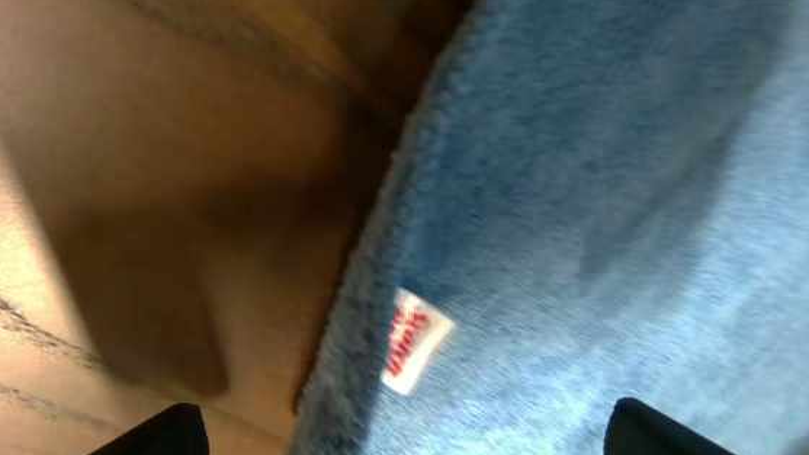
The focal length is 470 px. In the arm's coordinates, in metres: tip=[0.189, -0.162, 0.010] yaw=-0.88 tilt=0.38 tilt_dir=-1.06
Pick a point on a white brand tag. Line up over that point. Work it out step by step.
White brand tag: at (420, 326)
Spot straight below the gripper: (362, 360)
Error right in the picture ≈ 0.013 m
Error up in the picture ≈ 0.008 m
Picture right, in the arm's axes = (cos(yaw), sin(yaw)) = (cos(-0.88), sin(-0.88)) = (0.637, -0.771)
Picture up, in the arm's axes = (-sin(yaw), cos(yaw)) = (0.771, 0.637)
Move = error right * picture right + error up * picture up = 0.013 * (0.637, -0.771) + 0.008 * (0.771, 0.637) = (0.014, -0.005) m
New position = tip + move = (0.189, -0.162) + (0.014, -0.005) = (0.203, -0.167) m
Distance to move = sqrt(0.014^2 + (-0.005)^2) = 0.015 m
Already lined up (within 0.02 m)? 0.015 < 0.02, so yes
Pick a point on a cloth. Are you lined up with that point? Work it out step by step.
Cloth: at (612, 217)
Spot straight below the gripper: (362, 360)
Error right in the picture ≈ 0.063 m
Error up in the picture ≈ 0.028 m
Picture right, in the arm's axes = (cos(yaw), sin(yaw)) = (cos(-0.88), sin(-0.88)) = (0.637, -0.771)
Picture up, in the arm's axes = (-sin(yaw), cos(yaw)) = (0.771, 0.637)
Move = error right * picture right + error up * picture up = 0.063 * (0.637, -0.771) + 0.028 * (0.771, 0.637) = (0.062, -0.031) m
New position = tip + move = (0.189, -0.162) + (0.062, -0.031) = (0.251, -0.193) m
Distance to move = sqrt(0.062^2 + (-0.031)^2) = 0.069 m
Lined up (within 0.02 m)? 0.069 >= 0.02, so no
